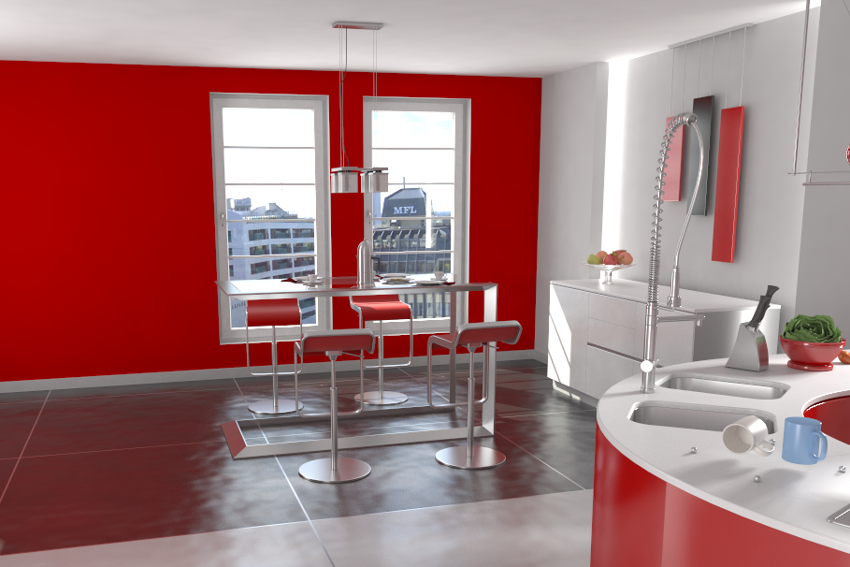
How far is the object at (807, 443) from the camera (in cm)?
203.5
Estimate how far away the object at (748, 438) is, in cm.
211.4
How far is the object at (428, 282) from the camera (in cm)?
526.9
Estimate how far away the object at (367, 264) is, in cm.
538.6
